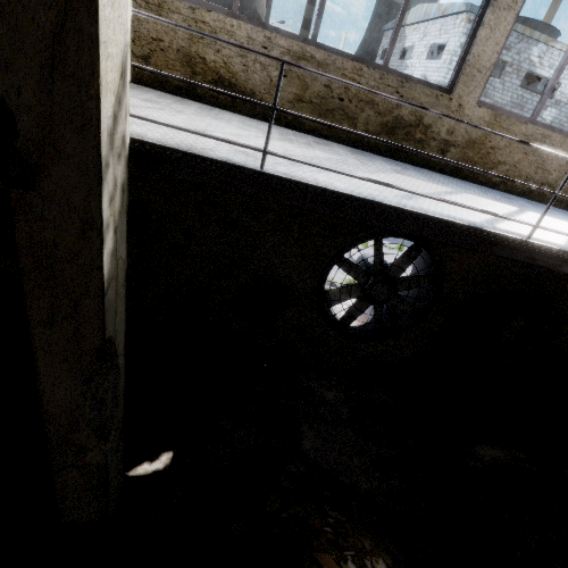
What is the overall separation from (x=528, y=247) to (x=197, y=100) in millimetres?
4001

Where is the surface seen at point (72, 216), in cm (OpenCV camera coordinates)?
(-117, -37, 213)

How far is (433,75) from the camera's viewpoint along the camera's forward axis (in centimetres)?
2604

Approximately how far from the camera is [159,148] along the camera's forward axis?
98.9 inches

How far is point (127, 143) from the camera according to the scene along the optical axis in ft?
7.79

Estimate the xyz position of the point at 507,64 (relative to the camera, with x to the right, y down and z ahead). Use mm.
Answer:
(15009, -14685, 24436)

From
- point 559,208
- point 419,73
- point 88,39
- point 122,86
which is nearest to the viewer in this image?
point 88,39

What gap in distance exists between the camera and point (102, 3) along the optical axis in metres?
1.72

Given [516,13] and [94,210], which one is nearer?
[94,210]

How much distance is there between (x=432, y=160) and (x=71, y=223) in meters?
4.61

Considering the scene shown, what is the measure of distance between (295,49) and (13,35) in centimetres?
340

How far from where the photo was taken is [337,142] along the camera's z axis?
4.92m

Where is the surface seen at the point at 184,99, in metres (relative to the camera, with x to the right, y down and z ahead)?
(-1.17, -2.18, 4.56)

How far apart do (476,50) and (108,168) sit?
461 cm

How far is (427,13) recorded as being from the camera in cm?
2840

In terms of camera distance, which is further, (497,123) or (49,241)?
(497,123)

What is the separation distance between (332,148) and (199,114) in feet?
5.06

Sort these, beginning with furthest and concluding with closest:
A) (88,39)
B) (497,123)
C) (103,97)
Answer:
1. (497,123)
2. (103,97)
3. (88,39)

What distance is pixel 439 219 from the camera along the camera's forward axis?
2.85 m

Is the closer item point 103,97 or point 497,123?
point 103,97

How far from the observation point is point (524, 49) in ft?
78.9

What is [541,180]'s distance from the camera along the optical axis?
5.29 metres

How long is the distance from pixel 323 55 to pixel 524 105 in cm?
2885
